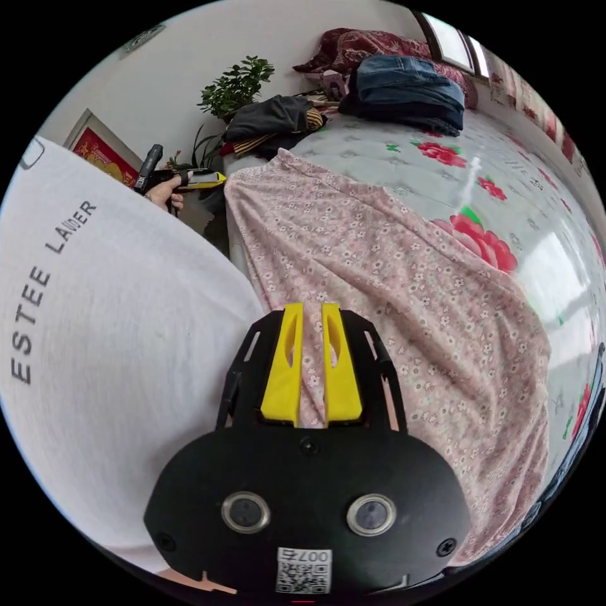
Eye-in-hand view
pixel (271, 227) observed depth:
25.1 centimetres.
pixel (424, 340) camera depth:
14.4 centimetres.
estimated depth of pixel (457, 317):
14.4 centimetres.
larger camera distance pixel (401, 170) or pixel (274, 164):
Pixel (274, 164).
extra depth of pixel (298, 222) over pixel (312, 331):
6.4 centimetres.
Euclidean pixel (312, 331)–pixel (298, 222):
16.5 centimetres.
